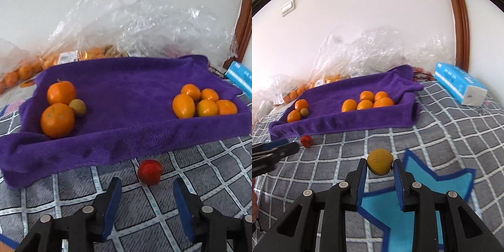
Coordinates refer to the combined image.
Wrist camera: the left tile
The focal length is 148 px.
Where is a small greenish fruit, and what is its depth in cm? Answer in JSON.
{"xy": [77, 107], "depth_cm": 16.5}
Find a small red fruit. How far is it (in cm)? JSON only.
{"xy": [149, 174], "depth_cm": 12.7}
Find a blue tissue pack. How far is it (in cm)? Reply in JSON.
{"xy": [249, 85], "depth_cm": 29.9}
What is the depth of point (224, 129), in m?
0.18
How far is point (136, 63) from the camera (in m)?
0.27
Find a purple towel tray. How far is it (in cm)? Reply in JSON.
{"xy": [125, 142], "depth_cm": 13.2}
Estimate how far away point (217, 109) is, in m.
0.20
